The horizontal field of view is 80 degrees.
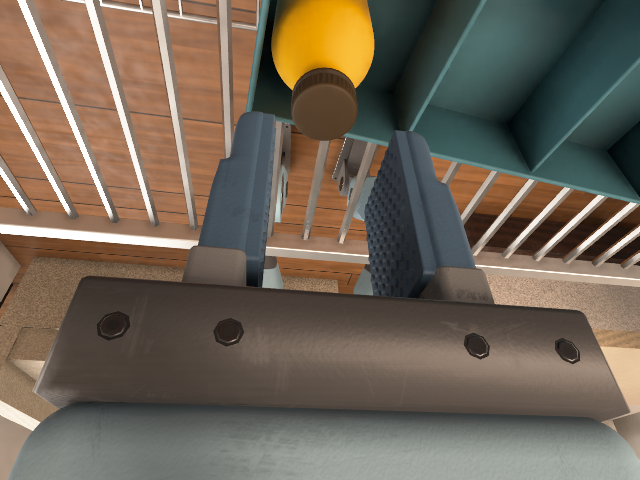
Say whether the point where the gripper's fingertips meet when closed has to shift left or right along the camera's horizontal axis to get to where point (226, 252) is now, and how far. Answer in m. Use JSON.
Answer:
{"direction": "left", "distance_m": 0.021}

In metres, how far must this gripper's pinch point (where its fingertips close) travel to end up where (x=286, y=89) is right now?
0.105

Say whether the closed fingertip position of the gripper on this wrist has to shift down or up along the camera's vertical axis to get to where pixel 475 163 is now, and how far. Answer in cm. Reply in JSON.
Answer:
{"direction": "up", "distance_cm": 2.0}

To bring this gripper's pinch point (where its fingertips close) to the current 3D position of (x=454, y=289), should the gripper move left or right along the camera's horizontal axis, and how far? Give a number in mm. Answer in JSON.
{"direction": "right", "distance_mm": 27}

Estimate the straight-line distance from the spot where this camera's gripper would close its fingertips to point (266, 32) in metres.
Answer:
0.127

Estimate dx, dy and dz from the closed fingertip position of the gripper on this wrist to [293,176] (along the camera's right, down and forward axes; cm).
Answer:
(-10.2, -21.7, 132.4)

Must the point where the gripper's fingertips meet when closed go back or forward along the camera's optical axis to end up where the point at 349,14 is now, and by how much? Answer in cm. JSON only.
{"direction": "forward", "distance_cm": 3.0}

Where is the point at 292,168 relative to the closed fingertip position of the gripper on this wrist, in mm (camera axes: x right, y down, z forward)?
(-104, -241, 1292)

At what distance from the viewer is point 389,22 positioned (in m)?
0.208

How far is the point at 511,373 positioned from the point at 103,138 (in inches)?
59.37

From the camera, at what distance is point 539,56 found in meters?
0.224

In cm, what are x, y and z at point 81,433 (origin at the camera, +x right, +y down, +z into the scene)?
(-3.1, 2.5, 5.0)

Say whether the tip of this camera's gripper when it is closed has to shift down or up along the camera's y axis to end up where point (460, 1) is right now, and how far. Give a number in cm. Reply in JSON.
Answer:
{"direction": "up", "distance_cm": 8.4}

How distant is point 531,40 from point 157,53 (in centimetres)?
111.5

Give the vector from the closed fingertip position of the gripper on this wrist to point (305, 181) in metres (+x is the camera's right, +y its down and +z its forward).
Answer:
(-0.058, -0.201, 1.345)

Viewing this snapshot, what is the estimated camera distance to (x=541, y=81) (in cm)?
23.5

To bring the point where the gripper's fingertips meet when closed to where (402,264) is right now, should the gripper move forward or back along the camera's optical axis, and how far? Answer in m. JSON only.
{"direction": "back", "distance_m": 0.030}

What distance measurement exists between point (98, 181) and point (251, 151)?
0.263 m

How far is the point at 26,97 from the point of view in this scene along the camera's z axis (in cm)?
118.2

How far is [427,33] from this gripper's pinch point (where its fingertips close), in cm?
12.6
